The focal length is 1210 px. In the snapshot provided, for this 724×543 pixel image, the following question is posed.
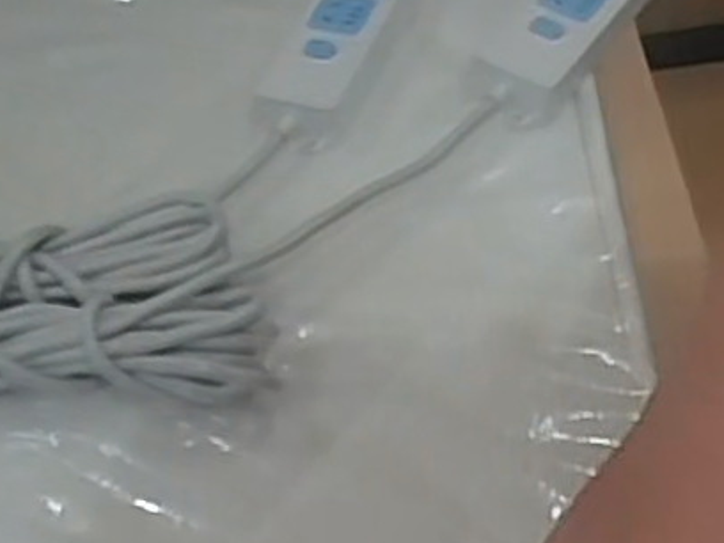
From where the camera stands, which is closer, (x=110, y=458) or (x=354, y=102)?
(x=110, y=458)

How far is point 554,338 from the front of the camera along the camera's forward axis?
0.596 metres

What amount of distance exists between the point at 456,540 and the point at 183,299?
0.168m

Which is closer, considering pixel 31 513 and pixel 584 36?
pixel 31 513

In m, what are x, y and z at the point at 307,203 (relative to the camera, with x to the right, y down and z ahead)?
(-0.029, -0.037, 0.660)

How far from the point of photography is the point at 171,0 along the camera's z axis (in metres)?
0.758

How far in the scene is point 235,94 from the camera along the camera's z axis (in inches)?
26.75

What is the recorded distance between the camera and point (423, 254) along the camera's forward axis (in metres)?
0.622

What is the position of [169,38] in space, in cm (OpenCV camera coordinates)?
(-11.9, -14.4, 73.9)

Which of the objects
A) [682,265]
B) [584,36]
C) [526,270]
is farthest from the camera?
[682,265]

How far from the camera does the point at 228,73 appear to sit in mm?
694

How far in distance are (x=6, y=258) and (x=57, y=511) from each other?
0.129m

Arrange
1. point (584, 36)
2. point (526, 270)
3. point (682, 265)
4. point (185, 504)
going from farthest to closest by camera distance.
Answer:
point (682, 265), point (584, 36), point (526, 270), point (185, 504)

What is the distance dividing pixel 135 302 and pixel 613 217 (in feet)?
0.821

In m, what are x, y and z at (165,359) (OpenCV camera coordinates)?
(-0.089, 0.040, 0.556)

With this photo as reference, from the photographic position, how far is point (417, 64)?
69.7 centimetres

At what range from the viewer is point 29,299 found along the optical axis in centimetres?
59.4

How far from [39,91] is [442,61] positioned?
0.801 feet

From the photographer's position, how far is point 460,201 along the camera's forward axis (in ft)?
2.098

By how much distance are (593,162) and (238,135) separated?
196 mm

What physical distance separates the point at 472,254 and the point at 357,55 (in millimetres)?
142

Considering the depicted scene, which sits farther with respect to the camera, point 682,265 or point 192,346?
point 682,265

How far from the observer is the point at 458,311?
1.981 ft
